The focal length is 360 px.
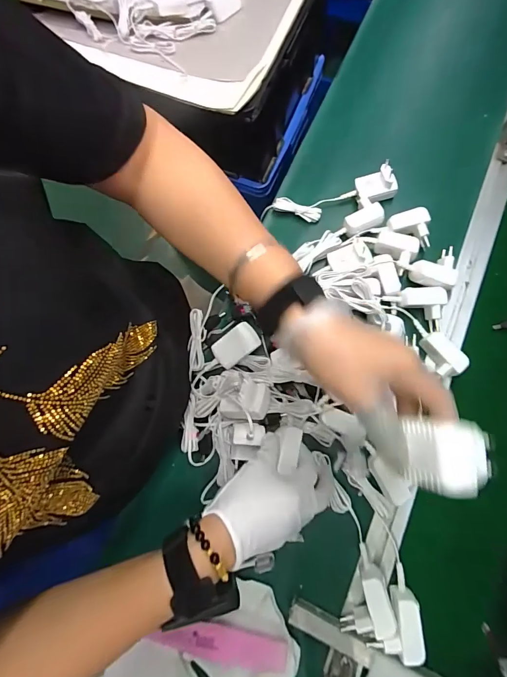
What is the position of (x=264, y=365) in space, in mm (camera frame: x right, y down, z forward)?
(19, 31, 490)

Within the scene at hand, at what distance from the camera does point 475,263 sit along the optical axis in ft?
1.662

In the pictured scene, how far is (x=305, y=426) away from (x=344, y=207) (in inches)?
13.32

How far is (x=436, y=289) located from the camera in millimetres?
467

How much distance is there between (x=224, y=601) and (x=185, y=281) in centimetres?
38.2

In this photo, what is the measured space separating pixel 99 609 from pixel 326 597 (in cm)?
27.5

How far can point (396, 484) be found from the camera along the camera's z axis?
445 mm

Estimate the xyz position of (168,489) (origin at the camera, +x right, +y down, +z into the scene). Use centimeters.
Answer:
(-10.3, 18.6, 50.8)

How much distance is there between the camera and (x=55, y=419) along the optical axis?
0.757ft

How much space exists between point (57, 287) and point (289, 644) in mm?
480

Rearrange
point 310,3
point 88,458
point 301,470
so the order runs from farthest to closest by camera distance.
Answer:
point 310,3
point 301,470
point 88,458

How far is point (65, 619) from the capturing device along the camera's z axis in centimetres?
33.3

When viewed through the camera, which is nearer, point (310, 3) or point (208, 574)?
point (208, 574)

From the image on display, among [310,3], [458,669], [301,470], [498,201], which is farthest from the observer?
[310,3]

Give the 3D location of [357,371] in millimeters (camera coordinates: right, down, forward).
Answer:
(74, 20, 250)

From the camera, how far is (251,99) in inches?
21.11

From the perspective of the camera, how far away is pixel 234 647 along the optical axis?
0.468 meters

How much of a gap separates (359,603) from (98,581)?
0.982ft

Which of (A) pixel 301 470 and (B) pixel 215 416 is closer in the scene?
(A) pixel 301 470

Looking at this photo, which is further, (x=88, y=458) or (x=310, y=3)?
(x=310, y=3)

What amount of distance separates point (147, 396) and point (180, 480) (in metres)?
0.210

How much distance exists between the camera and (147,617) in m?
0.332

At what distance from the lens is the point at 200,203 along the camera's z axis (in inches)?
11.30
